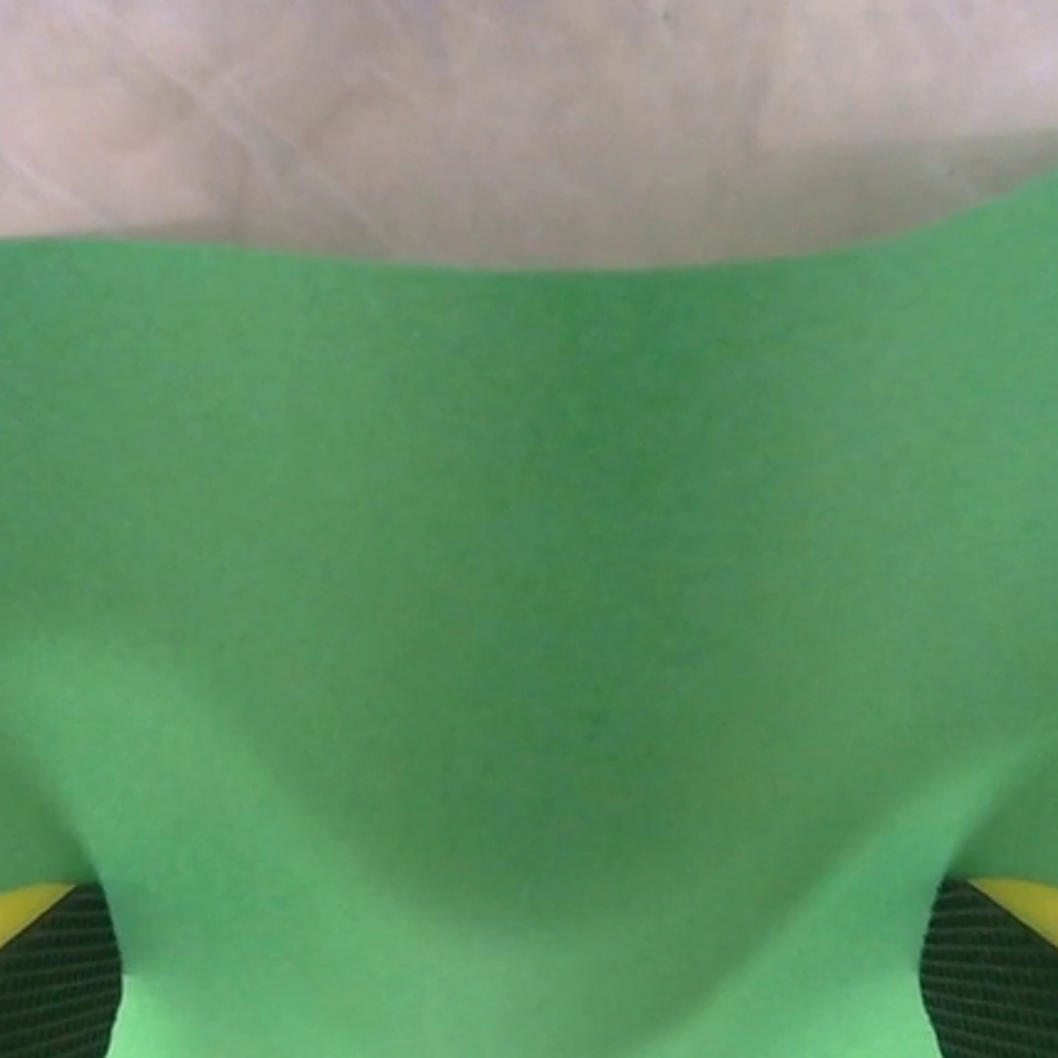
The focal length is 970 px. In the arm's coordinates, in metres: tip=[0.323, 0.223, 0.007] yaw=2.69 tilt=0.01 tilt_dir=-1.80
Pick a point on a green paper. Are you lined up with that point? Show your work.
Green paper: at (520, 676)
Spot straight below the gripper: (520, 928)
Gap right in the picture ≈ 0.000 m
Gap up in the picture ≈ 0.031 m
Picture right, in the arm's axes = (cos(yaw), sin(yaw)) = (cos(2.69), sin(2.69)) = (-0.900, 0.436)
Picture up, in the arm's axes = (-sin(yaw), cos(yaw)) = (-0.436, -0.900)
Move = gap right × picture right + gap up × picture up = 0.000 × (-0.900, 0.436) + 0.031 × (-0.436, -0.900) = (-0.014, -0.028) m
Target = tip + move = (0.323, 0.223) + (-0.014, -0.028) = (0.309, 0.195) m
Distance to move = √((-0.014)² + (-0.028)²) = 0.031 m
Lined up (within 0.02 m)? 0.031 ≥ 0.02, so no
